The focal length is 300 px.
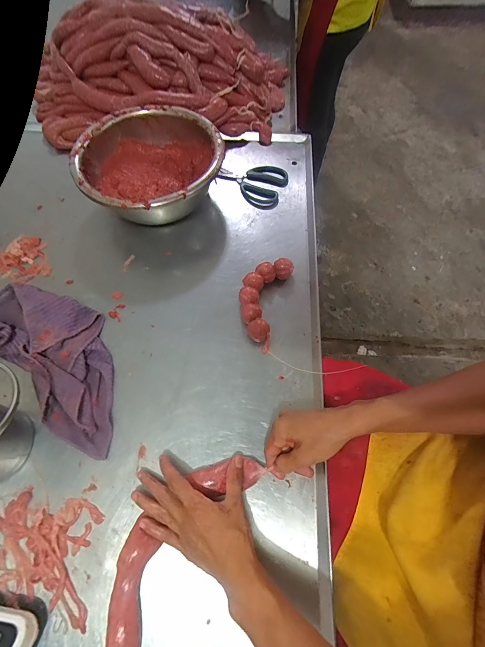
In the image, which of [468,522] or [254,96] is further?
[254,96]

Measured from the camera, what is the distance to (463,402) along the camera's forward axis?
331mm

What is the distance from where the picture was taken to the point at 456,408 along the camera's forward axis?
0.332m

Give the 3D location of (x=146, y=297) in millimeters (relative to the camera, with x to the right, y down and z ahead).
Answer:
(-181, -49, 560)

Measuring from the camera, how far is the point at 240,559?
326 mm

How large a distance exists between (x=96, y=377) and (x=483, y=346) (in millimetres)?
1587

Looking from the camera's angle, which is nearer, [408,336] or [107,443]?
[107,443]

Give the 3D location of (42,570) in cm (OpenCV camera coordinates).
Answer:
(-25.7, 31.7, 38.0)

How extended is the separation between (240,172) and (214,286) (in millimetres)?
298

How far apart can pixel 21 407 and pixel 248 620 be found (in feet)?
1.430

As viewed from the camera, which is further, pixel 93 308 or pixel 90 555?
pixel 93 308

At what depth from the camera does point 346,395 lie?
46.8 centimetres

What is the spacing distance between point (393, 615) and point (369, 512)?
0.117m

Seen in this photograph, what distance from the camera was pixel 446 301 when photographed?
1454 mm

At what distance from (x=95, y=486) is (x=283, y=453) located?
27.2 centimetres

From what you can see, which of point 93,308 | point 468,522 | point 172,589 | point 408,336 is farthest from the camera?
point 408,336

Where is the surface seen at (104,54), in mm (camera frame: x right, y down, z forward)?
(-310, -602, 664)

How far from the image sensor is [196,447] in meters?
0.445

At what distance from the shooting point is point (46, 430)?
1.495 feet

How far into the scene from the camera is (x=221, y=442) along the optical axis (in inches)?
17.63

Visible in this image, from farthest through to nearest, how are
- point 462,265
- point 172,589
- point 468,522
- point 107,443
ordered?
point 462,265
point 107,443
point 172,589
point 468,522

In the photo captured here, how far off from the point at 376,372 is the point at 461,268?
1.405m

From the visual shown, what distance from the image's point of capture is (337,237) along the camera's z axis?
5.346ft
